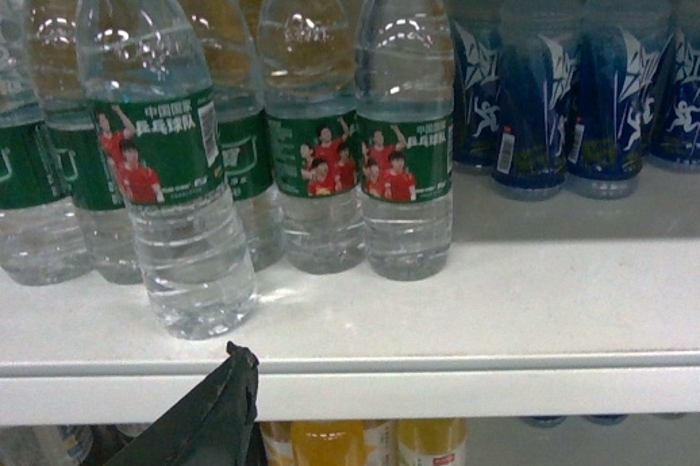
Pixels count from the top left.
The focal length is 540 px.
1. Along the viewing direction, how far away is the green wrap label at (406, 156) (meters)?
0.330 m
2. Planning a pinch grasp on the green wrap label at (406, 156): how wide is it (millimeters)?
57 mm
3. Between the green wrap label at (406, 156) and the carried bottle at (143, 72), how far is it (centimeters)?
14.6 cm
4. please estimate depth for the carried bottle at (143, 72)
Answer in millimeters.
251 mm
